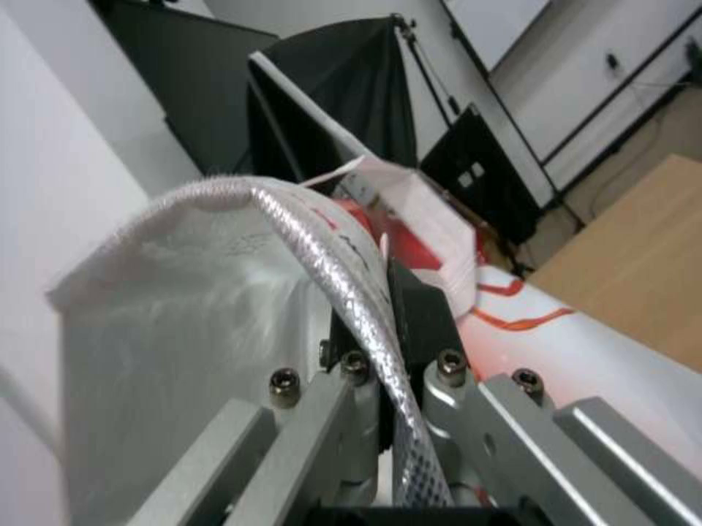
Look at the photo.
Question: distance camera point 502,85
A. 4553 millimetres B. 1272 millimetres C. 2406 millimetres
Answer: C

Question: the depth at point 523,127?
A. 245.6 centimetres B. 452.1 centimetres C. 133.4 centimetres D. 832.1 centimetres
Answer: A

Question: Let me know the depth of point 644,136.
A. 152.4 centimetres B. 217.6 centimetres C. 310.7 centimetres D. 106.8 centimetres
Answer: B

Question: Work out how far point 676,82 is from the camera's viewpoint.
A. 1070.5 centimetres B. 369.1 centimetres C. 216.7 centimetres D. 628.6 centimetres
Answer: C

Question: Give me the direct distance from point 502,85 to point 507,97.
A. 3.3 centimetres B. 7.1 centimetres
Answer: B

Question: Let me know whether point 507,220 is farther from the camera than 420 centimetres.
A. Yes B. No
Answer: B

